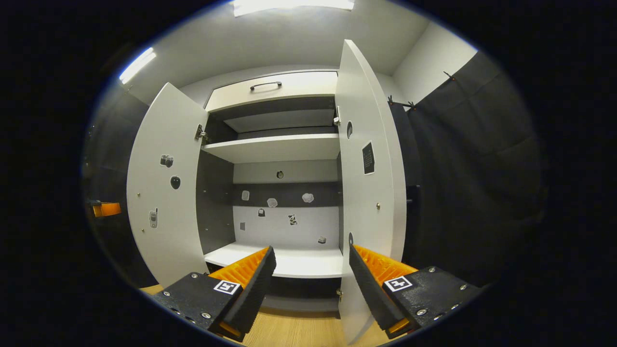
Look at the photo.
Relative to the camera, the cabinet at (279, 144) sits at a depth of 0.512 m.
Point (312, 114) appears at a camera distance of 0.607 m.
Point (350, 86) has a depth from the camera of 0.258 m.
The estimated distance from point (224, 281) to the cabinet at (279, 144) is 0.493 m.
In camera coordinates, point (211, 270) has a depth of 0.403 m.
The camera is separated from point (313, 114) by 0.607 m.
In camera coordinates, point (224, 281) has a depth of 0.065 m.
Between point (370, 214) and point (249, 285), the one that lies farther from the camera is point (370, 214).
